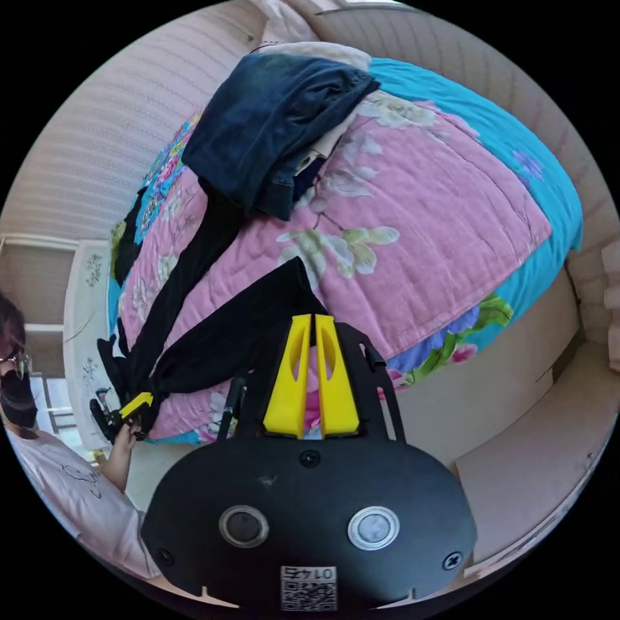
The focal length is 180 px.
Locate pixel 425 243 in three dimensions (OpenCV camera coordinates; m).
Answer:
(0.127, -0.079, 0.166)

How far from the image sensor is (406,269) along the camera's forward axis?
177 mm

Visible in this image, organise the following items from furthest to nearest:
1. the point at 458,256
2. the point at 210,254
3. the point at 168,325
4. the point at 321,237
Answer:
the point at 168,325 > the point at 210,254 > the point at 321,237 > the point at 458,256

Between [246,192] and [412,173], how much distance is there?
0.227 meters

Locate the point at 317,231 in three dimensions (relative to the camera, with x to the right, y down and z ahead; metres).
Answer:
(0.009, -0.112, 0.225)

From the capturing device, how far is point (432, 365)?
0.194 metres

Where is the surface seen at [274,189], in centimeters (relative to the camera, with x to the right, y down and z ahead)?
(-4.8, -16.7, 20.3)

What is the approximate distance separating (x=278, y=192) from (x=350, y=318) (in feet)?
0.616

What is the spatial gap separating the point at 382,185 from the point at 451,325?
191 millimetres

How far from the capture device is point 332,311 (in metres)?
0.217

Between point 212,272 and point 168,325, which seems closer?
point 212,272

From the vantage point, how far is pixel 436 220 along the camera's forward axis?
0.525 feet

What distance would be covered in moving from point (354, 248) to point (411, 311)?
98mm

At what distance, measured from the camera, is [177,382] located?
330mm

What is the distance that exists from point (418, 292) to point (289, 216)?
7.53 inches

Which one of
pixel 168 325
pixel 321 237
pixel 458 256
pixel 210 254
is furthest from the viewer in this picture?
pixel 168 325

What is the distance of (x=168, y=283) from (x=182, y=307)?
121mm

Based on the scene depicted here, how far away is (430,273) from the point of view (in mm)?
165

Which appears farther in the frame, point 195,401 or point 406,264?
point 195,401

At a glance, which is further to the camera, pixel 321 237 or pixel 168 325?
pixel 168 325

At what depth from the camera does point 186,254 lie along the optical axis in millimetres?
346

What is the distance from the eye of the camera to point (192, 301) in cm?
32.9

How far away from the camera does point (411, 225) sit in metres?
0.173
